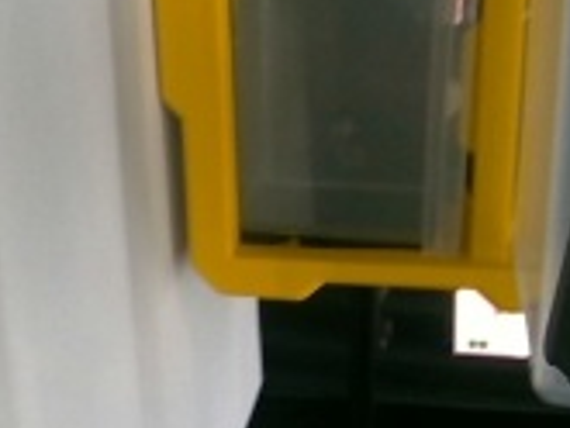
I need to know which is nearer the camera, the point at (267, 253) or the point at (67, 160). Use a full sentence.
Comparing the point at (267, 253) with the point at (67, 160), the nearer to the camera is the point at (67, 160).
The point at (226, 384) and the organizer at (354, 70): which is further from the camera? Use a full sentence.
Checking the point at (226, 384) against the organizer at (354, 70), the farther from the camera turns out to be the point at (226, 384).
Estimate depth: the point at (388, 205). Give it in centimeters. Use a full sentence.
Along the camera's viewing axis, the point at (388, 205) is 28.3 centimetres out.
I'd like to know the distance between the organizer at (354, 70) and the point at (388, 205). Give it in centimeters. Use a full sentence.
The estimated distance from the point at (388, 205) to the organizer at (354, 70) is 5.0 centimetres.
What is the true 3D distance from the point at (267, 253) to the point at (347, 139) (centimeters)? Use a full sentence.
The distance from the point at (267, 253) to the point at (347, 139) is 5.1 centimetres.
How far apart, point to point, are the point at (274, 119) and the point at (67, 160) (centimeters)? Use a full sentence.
The real-world distance between the point at (274, 119) and the point at (67, 160) is approximately 10.4 centimetres.
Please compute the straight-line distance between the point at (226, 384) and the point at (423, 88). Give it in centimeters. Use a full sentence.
The distance from the point at (226, 384) to the point at (423, 88) is 19.8 centimetres.
